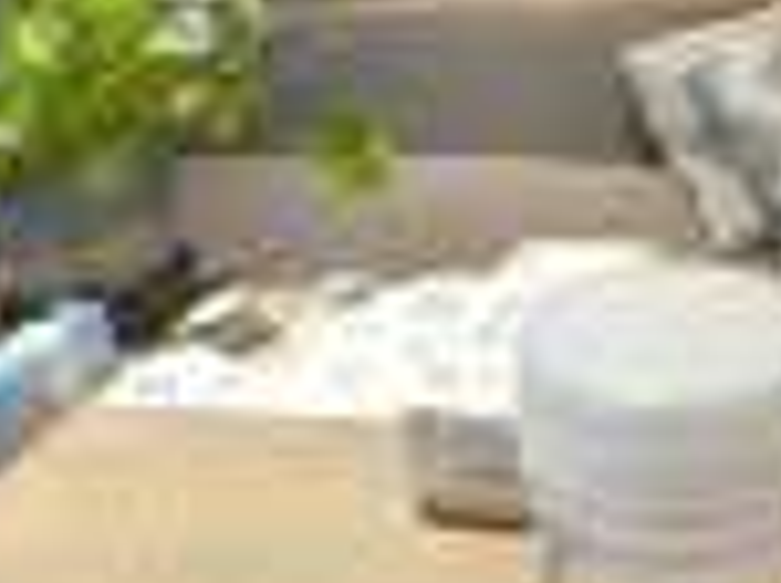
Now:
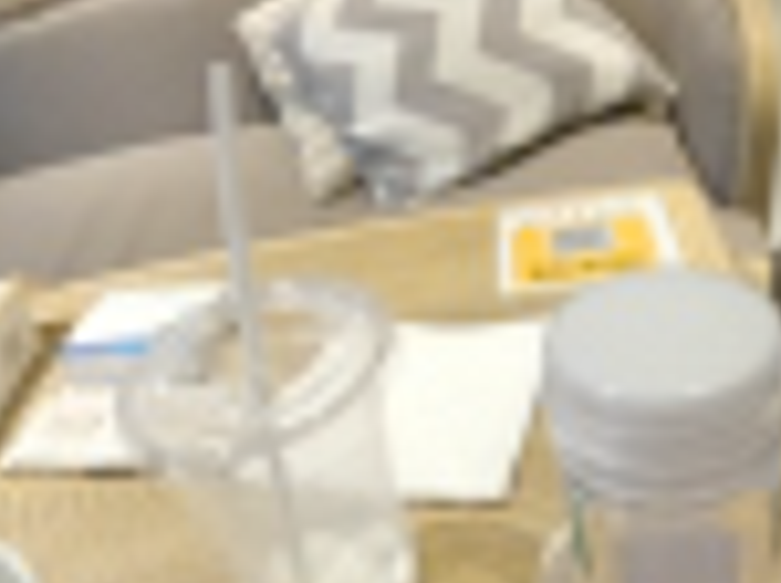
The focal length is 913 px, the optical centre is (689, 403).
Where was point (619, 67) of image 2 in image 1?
out of view
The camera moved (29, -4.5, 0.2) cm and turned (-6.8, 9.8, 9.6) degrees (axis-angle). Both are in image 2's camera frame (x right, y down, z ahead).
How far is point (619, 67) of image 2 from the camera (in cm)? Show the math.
Match in image 1: out of view, so can't triangulate
Estimated depth ≈ 111.4 cm
